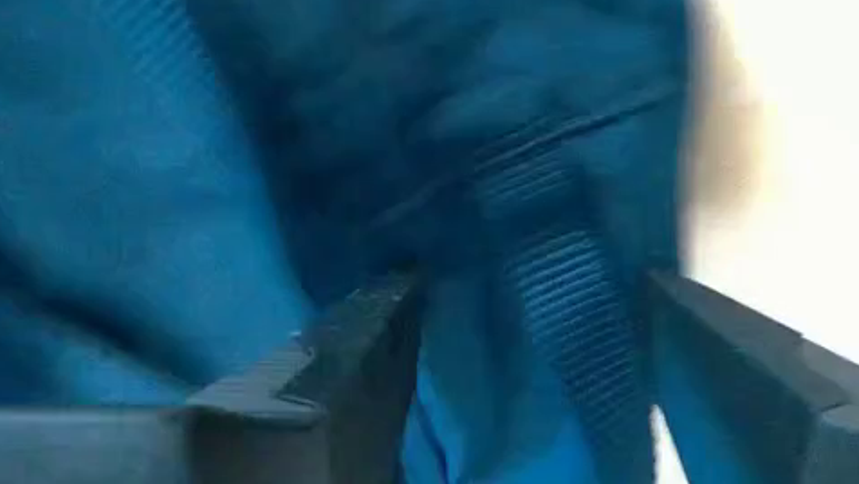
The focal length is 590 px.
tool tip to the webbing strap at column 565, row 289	6mm.
